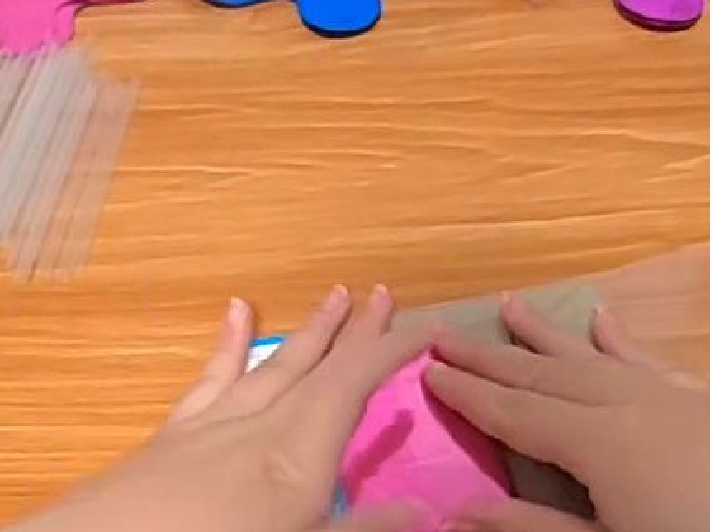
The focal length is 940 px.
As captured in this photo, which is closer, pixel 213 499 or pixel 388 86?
pixel 213 499

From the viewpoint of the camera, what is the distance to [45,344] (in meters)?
0.39

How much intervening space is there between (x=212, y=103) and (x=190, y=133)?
2.1 cm

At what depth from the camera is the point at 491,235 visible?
414 millimetres

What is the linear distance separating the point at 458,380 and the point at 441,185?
108 mm

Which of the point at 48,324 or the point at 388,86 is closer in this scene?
the point at 48,324

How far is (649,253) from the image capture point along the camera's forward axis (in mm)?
405

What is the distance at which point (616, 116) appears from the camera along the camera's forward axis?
18.07 inches

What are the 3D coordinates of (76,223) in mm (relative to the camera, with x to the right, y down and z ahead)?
(-126, -19, 419)

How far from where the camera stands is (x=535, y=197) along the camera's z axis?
0.43 metres

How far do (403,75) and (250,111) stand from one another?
0.08 meters

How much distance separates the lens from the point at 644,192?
16.82 inches

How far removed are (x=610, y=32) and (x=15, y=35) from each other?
12.29 inches

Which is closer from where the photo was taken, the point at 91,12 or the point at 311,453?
the point at 311,453

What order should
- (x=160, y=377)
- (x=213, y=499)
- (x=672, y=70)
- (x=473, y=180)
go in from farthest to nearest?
(x=672, y=70)
(x=473, y=180)
(x=160, y=377)
(x=213, y=499)

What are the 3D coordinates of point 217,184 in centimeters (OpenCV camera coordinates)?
(-6.4, -3.8, 43.2)

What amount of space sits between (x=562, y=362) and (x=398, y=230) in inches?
3.99

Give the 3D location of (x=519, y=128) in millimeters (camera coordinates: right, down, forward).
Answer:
(78, -67, 454)

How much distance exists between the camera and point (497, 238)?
0.41m

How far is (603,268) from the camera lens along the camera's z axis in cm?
40.1

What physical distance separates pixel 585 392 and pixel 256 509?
12.1 cm

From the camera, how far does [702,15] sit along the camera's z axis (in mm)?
495

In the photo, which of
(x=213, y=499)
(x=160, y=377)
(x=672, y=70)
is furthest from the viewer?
(x=672, y=70)
